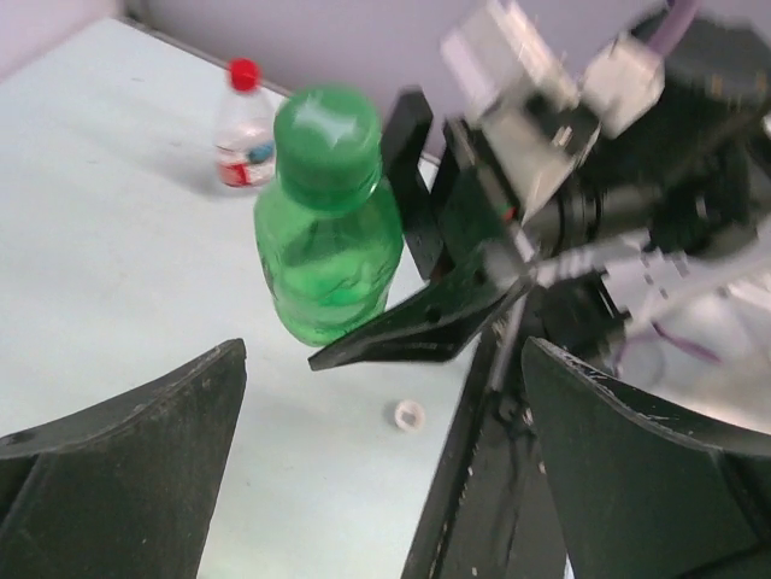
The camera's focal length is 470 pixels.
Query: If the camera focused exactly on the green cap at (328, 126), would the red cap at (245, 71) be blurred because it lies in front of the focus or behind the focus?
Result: Behind the focus
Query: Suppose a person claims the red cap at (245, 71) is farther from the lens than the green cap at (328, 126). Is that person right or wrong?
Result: Right
